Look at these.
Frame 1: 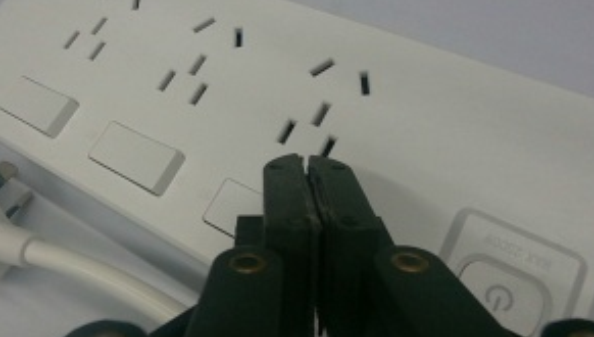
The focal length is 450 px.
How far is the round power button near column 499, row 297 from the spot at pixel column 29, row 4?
It comes to 184 mm.
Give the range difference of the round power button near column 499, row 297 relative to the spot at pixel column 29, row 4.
Depth difference is -61 mm.
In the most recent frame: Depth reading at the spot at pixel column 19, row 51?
Looks like 154 mm.
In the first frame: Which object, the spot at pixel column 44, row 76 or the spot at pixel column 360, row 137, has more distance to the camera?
My answer is the spot at pixel column 44, row 76.
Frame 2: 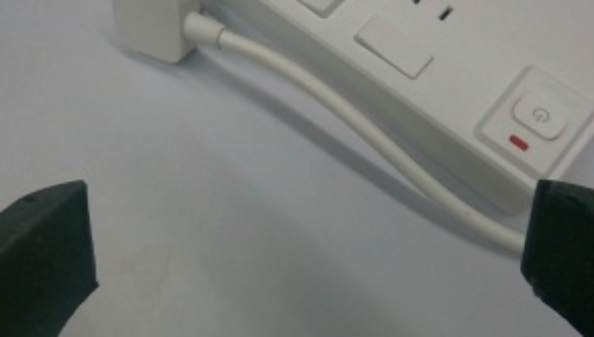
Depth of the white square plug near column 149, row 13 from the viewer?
Estimated at 186 mm.
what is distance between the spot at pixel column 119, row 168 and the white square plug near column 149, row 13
Estimated: 69 mm.
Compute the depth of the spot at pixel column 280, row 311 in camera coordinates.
Roughly 170 mm from the viewpoint.
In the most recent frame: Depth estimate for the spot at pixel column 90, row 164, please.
Roughly 192 mm.
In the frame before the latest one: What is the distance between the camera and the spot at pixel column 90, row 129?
About 136 mm.
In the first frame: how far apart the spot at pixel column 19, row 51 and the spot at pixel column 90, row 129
roughly 50 mm
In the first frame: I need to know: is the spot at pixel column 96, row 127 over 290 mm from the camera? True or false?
false
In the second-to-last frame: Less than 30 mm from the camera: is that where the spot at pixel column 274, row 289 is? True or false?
false
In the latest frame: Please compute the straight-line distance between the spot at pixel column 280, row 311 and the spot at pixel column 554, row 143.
The distance is about 115 mm.
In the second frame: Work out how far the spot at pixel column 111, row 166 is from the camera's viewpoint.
Maybe 191 mm.
